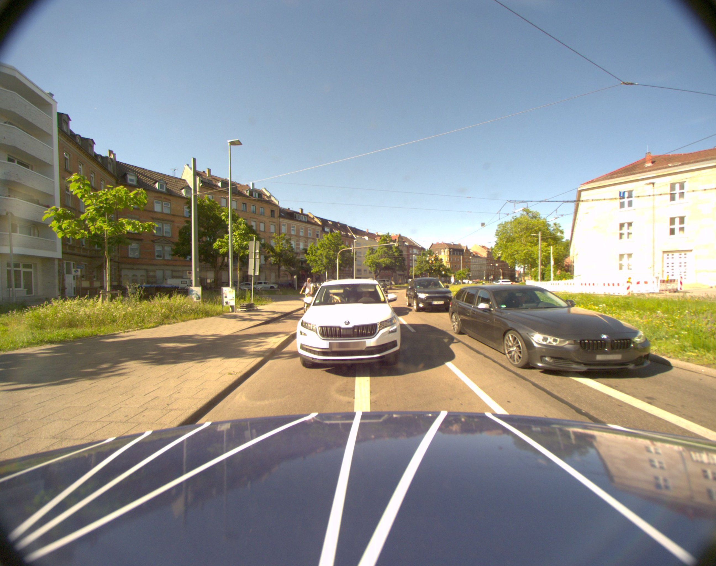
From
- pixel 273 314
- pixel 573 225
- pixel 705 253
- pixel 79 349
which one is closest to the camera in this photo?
pixel 79 349

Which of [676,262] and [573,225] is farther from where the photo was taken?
[573,225]

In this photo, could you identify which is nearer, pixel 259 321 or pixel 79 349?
pixel 79 349

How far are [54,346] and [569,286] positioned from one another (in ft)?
107

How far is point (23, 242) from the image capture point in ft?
66.7

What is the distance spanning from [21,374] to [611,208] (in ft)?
144

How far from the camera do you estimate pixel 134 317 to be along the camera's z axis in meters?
8.88

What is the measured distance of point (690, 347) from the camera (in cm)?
463

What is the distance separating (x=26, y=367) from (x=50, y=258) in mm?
29674

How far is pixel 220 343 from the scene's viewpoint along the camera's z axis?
6.90 metres

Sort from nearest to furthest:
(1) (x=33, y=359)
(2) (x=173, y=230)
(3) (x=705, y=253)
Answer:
(1) (x=33, y=359)
(3) (x=705, y=253)
(2) (x=173, y=230)

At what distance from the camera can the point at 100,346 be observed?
6203mm

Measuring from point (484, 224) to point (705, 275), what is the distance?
2542 centimetres

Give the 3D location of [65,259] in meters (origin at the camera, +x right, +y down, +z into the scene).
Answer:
(-28.78, -2.58, 24.66)

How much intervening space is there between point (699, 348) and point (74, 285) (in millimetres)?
41872

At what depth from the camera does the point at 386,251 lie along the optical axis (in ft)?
186

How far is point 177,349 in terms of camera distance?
6.17 metres

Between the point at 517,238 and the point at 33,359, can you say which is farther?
the point at 517,238

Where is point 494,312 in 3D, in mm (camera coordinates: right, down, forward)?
(3157, 627, 5866)

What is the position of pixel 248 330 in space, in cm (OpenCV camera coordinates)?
(-389, 158, 884)

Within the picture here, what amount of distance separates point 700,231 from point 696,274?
14.1ft

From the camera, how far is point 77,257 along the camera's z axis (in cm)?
2639

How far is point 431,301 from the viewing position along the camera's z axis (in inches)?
448
